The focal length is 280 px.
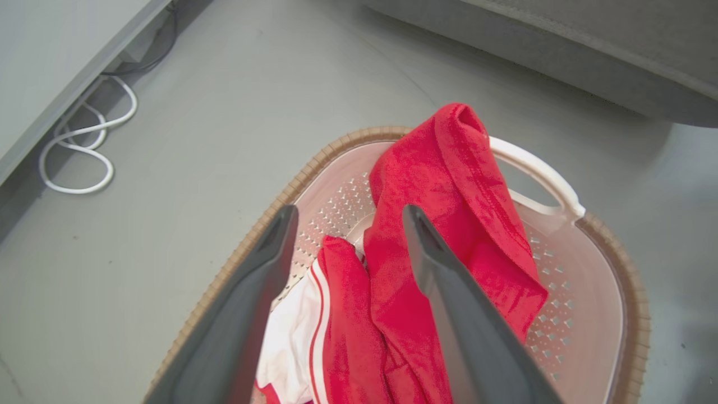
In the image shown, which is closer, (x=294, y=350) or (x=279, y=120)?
(x=294, y=350)

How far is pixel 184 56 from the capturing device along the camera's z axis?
0.469 m

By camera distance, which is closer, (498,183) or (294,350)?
(498,183)

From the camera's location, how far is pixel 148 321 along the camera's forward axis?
33.4 cm

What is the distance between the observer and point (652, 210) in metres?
0.298

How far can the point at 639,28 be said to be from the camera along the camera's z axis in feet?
0.701

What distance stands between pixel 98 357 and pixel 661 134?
29.95 inches

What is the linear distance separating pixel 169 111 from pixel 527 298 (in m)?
0.532

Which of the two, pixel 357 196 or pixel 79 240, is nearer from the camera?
pixel 357 196

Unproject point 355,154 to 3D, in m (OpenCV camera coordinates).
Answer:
(-0.003, -0.031, 0.215)

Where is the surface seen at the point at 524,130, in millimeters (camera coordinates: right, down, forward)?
(218, -84, 360)

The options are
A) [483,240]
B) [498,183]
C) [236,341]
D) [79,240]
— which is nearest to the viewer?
[236,341]

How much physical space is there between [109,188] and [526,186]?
581 millimetres

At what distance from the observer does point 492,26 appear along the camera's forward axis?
11.74 inches

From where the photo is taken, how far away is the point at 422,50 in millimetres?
422

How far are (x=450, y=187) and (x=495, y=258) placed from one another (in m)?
0.065

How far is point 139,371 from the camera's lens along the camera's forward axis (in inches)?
12.47

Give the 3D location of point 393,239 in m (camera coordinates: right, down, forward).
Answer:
(0.026, 0.035, 0.210)

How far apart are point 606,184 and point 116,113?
0.720 m

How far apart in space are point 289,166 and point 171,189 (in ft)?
0.580

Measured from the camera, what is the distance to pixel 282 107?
41.6 centimetres

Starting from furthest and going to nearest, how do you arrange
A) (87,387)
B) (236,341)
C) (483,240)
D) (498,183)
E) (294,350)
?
(87,387)
(294,350)
(483,240)
(498,183)
(236,341)

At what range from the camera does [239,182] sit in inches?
15.07
